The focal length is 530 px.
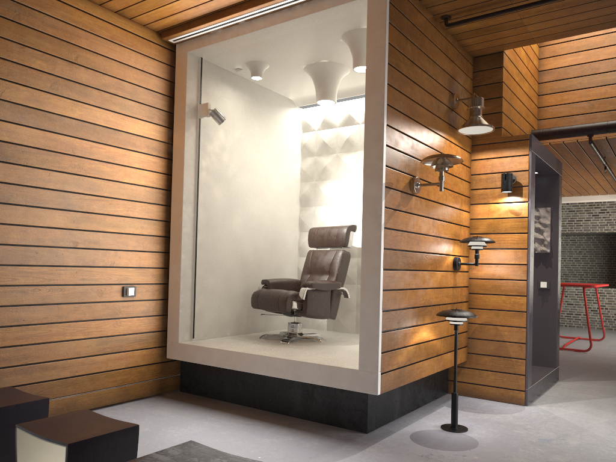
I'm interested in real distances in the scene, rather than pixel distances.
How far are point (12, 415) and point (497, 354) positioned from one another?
3.70m

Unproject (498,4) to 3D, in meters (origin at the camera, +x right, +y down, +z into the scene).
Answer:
(1.38, -1.83, 3.86)

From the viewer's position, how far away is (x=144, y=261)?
4.38 meters

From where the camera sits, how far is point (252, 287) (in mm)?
5213

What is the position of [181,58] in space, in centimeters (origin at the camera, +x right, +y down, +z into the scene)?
(-108, -170, 454)

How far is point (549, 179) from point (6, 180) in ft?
16.5

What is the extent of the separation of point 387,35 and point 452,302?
7.21ft

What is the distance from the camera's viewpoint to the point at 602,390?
522cm

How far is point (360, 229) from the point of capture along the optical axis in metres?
5.42

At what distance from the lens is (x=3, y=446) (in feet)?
8.73

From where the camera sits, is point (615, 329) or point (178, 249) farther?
point (615, 329)

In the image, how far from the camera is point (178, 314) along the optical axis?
447 centimetres

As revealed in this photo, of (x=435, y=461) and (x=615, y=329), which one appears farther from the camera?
(x=615, y=329)

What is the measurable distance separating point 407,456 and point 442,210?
1.95m

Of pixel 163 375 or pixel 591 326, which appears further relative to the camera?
pixel 591 326

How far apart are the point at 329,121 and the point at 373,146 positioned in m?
2.32

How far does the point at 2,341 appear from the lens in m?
3.47

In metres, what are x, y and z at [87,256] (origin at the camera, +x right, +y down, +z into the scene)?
(-1.64, -0.01, 3.96)

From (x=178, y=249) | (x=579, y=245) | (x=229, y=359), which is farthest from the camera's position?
(x=579, y=245)

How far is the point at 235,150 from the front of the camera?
5.00 m

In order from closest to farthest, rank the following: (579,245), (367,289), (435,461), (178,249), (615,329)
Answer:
1. (435,461)
2. (367,289)
3. (178,249)
4. (615,329)
5. (579,245)

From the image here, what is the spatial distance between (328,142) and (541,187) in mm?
2320

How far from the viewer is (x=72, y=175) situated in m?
3.86
